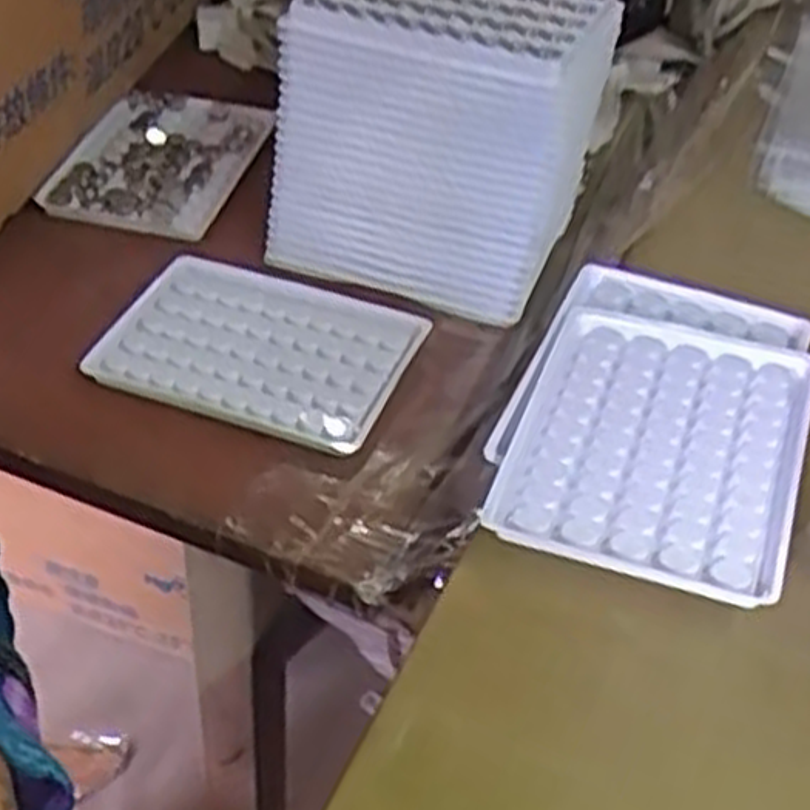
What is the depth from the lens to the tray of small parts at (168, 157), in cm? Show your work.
Edges: (34, 201), (274, 114)
True size across the line of sight ≈ 13.6 cm
Size in the image = √((274 − 34)² + (201 − 114)²) = 255 px
Focal length ≈ 1160 px
Depth = focal length × true size / size in the image = 1160 × 13.6 / 255 = 61.9 cm
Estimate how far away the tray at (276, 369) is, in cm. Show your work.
Edges: (123, 312), (392, 393)
True size across the line of sight ≈ 12.4 cm
Size in the image = √((392 − 123)² + (393 − 312)²) = 281 px
Depth = focal length × true size / size in the image = 1160 × 12.4 / 281 = 51.2 cm
